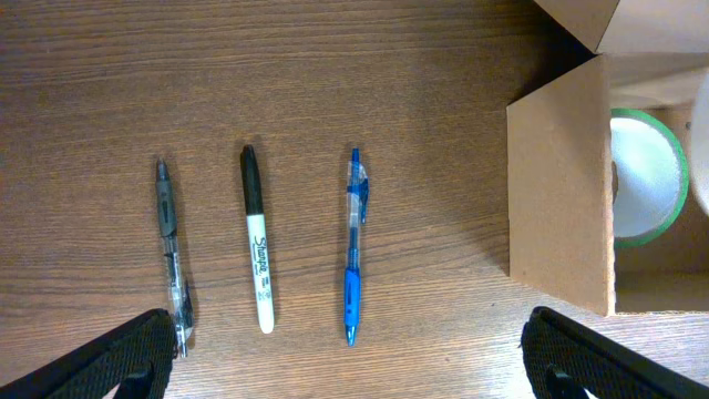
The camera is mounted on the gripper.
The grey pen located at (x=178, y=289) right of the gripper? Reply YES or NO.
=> NO.
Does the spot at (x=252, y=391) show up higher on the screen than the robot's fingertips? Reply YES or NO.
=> NO.
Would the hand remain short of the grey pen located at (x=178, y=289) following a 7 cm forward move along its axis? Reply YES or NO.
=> YES.
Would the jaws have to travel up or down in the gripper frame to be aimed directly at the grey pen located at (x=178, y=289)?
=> down
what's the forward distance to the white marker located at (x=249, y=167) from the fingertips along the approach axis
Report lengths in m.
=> 0.173
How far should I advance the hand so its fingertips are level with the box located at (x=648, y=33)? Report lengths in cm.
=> 12.9
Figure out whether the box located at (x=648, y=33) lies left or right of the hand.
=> right
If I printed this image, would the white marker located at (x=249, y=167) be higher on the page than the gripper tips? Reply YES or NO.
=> YES.
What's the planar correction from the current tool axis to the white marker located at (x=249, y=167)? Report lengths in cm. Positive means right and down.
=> -7.6, 2.1
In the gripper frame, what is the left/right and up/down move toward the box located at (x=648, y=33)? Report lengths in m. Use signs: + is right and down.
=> 0.149, -0.069
